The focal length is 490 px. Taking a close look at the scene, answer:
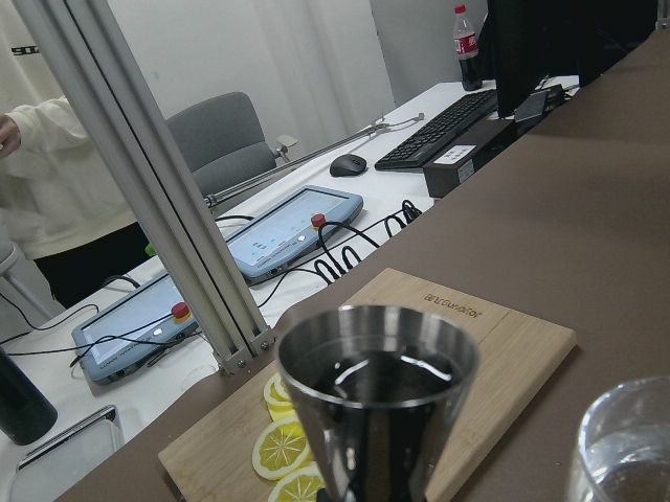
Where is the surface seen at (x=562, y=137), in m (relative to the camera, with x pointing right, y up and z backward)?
(0.372, 0.191, -0.798)

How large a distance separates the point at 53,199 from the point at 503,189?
107.7cm

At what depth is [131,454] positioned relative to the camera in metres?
0.501

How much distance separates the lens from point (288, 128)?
2.766 metres

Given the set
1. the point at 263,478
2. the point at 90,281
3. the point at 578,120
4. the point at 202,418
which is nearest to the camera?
the point at 263,478

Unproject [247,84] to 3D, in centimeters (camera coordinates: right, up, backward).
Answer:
(-46.2, 89.3, -255.9)

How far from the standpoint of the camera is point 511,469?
36.3 cm

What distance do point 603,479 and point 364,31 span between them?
234.8 centimetres

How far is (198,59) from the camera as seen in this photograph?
2375 mm

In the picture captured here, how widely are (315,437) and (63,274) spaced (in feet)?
4.539

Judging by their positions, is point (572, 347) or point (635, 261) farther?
point (635, 261)

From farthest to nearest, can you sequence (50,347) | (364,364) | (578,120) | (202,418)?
(50,347), (578,120), (202,418), (364,364)

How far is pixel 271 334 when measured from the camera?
57.0 cm

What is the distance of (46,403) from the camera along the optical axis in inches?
29.98

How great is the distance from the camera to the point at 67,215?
1245 millimetres

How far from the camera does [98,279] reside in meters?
1.353

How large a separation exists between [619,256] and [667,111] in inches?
15.64

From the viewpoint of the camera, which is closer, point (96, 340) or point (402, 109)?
point (96, 340)

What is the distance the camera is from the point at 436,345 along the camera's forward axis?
0.598 feet

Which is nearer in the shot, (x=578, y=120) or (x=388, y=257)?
(x=388, y=257)

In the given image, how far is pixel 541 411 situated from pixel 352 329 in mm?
276

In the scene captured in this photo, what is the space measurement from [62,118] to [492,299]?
104.6 centimetres

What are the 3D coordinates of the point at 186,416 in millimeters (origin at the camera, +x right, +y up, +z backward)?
(-159, -174, -520)
